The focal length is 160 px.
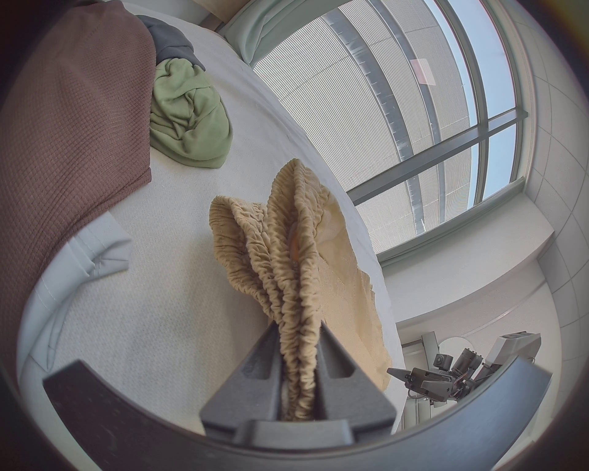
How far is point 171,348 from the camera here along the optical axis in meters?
0.060

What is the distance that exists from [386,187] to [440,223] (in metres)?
1.106

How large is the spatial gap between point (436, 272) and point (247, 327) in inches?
87.02

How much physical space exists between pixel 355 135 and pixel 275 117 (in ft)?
2.950

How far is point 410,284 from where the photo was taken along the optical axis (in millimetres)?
1607

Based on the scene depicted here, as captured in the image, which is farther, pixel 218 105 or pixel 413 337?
pixel 413 337

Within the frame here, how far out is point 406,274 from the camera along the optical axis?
1.689m

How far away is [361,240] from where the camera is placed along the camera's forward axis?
30.67 inches

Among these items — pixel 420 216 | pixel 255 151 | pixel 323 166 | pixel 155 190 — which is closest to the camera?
pixel 155 190

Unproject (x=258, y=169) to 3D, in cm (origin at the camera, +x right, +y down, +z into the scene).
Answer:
(-5.0, -9.2, 20.9)

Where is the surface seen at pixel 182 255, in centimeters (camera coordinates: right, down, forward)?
(-7.2, 1.3, 9.0)

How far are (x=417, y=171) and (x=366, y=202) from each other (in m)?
0.550

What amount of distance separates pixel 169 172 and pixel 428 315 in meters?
2.364

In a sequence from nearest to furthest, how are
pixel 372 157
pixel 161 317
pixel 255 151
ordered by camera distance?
pixel 161 317, pixel 255 151, pixel 372 157

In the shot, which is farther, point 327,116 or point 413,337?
point 413,337

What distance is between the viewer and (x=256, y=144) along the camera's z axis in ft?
0.770

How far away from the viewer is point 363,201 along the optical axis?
4.531 feet

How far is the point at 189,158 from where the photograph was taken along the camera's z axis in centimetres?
11.2

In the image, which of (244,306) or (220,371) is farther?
(244,306)

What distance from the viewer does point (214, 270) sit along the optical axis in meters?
0.105

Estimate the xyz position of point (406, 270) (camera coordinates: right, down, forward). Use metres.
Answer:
(1.394, 0.433, 1.712)

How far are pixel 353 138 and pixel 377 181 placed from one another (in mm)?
458

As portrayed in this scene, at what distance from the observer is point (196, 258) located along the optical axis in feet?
0.319
